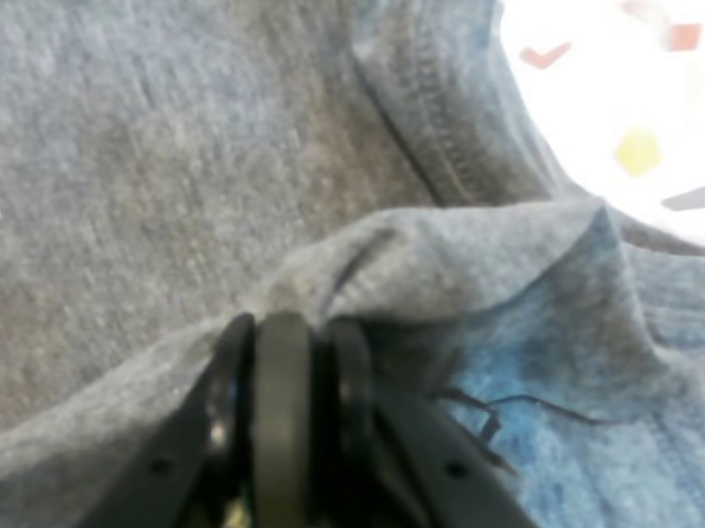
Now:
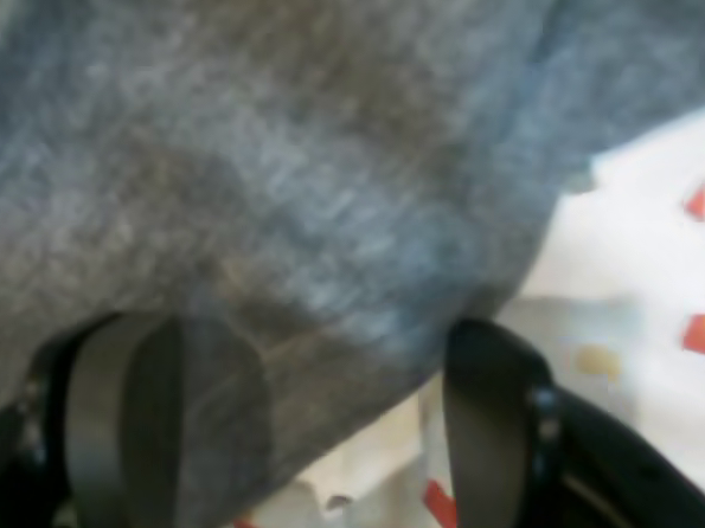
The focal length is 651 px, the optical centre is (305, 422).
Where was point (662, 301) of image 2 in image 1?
out of view
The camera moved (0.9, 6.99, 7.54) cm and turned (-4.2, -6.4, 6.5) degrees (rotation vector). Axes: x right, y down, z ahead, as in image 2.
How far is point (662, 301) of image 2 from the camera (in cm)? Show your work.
Match in image 1: out of view, so can't triangulate
Depth ≈ 11.8 cm
